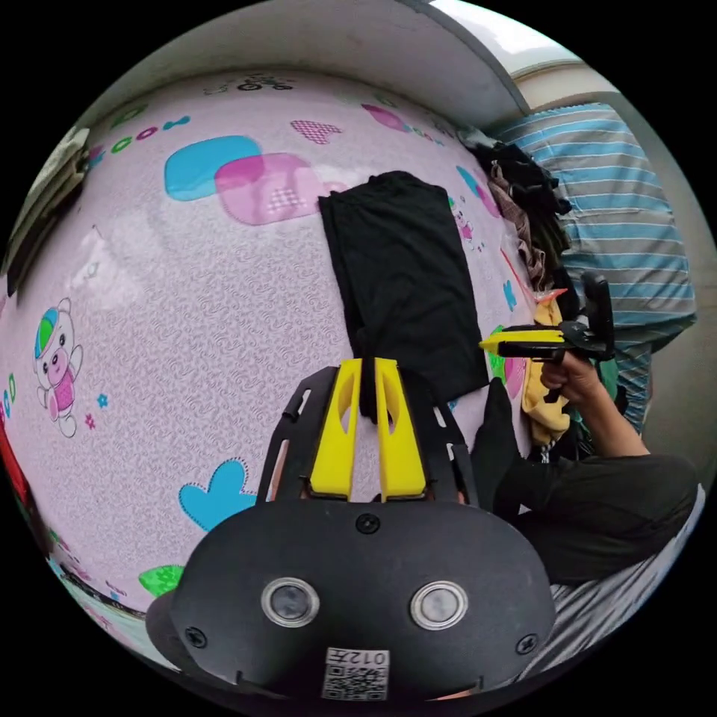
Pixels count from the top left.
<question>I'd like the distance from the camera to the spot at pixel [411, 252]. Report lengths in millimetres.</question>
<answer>320mm</answer>
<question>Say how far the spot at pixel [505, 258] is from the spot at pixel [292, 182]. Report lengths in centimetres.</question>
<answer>70.6cm</answer>
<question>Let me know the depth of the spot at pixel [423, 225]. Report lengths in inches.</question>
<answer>13.1in</answer>
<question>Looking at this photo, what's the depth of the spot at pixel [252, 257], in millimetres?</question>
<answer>217mm</answer>
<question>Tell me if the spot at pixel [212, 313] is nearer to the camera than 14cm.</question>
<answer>No</answer>
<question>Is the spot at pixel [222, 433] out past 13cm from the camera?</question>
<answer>Yes</answer>
